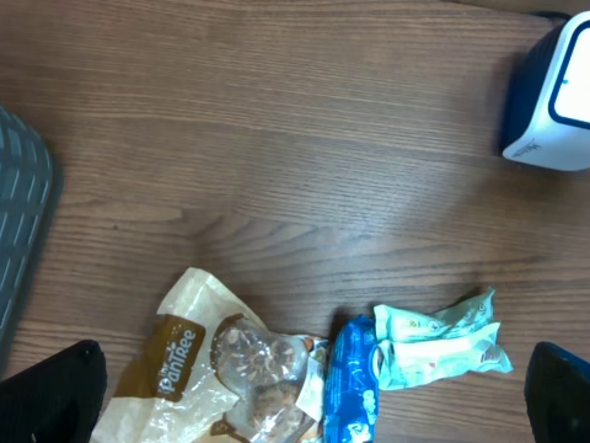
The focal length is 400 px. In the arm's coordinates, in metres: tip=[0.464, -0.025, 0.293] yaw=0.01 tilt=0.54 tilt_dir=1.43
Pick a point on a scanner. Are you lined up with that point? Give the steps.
Scanner: pixel (580, 91)
Going straight down, the gripper lands at: (282, 280)
Gap right in the picture ~ 0.254 m
Gap up in the picture ~ 0.167 m
Picture right, in the arm's axes = (cos(yaw), sin(yaw)) = (cos(0.01), sin(0.01)) = (1.000, 0.010)
Picture up, in the arm's axes = (-sin(yaw), cos(yaw)) = (-0.010, 1.000)
Move = gap right * picture right + gap up * picture up = 0.254 * (1.000, 0.010) + 0.167 * (-0.010, 1.000) = (0.252, 0.170) m
New position = tip + move = (0.464, -0.025) + (0.252, 0.170) = (0.716, 0.145) m
Distance to move = sqrt(0.252**2 + 0.170**2) = 0.304 m
Lined up (within 0.02 m)? 0.304 >= 0.02, so no
